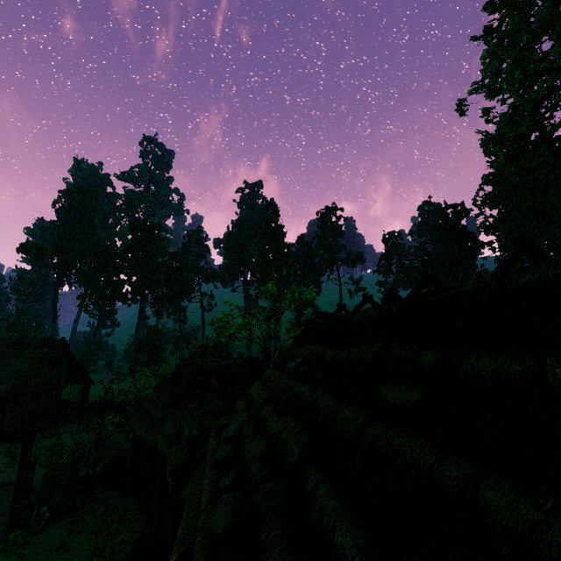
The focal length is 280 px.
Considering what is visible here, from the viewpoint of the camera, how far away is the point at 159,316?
57.2m

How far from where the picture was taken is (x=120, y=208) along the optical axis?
238 ft

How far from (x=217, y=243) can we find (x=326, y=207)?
2711cm

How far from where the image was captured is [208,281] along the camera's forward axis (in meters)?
59.5

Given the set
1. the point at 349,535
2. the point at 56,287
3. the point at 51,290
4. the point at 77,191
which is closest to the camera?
the point at 349,535

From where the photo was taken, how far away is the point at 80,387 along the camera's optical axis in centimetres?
2892

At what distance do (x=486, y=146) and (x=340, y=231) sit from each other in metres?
26.5

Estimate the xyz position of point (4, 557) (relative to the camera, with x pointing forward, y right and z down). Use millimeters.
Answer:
(9492, -9329, 9388)

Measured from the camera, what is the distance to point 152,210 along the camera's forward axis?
6719 cm

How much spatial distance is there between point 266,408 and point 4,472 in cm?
1969

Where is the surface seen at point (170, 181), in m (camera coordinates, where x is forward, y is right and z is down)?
(78.38, -30.74, -27.80)

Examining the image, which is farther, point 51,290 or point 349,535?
point 51,290

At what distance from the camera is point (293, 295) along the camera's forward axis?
81.9 ft

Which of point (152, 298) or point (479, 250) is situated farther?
point (152, 298)

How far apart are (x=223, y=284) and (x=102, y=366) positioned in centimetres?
2844

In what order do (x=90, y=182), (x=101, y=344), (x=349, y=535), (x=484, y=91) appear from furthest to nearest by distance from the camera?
(x=90, y=182)
(x=101, y=344)
(x=484, y=91)
(x=349, y=535)

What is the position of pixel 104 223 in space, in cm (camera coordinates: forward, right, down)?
(6962, -4362, -1425)

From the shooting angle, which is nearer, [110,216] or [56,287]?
[56,287]

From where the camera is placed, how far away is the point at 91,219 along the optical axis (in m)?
57.6

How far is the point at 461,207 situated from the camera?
41219mm

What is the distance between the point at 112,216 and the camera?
240 feet

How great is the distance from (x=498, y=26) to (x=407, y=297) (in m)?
51.4

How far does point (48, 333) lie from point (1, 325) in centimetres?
1523
